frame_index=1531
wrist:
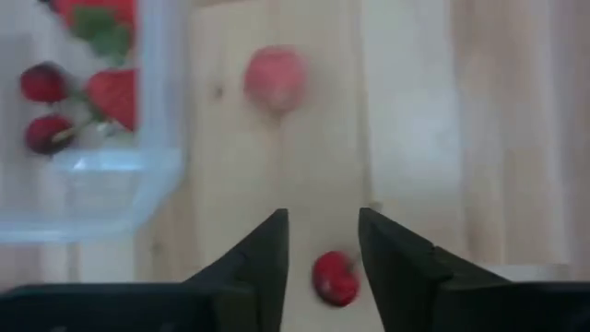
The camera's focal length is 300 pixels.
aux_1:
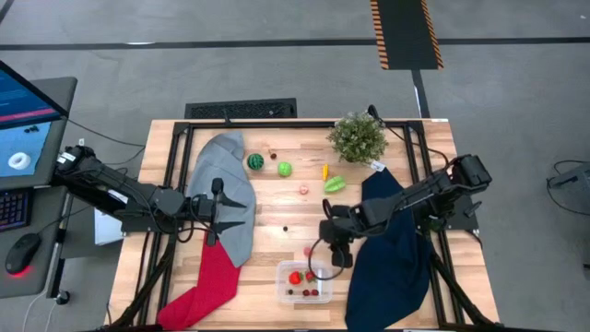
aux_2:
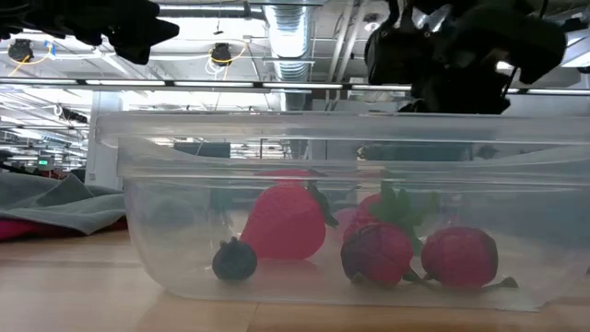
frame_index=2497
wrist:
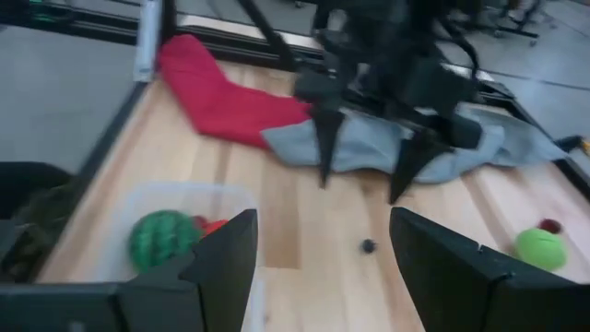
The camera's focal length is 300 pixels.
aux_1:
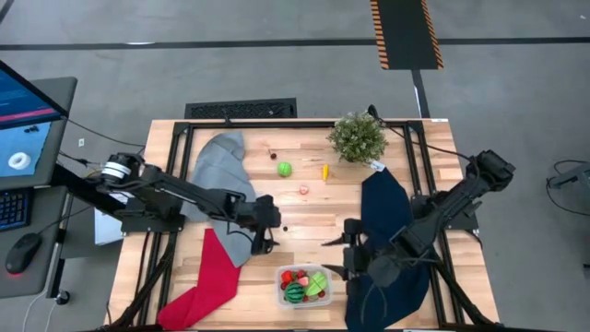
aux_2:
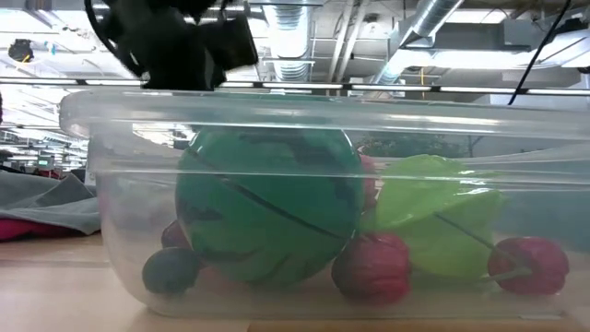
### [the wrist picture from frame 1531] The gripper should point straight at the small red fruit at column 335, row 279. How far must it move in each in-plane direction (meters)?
Just 0.007 metres to the right and 0.040 metres down.

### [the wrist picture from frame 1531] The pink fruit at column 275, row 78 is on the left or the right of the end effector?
Left, I think.

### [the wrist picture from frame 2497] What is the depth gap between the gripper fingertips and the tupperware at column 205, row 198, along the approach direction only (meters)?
It's 0.170 metres.

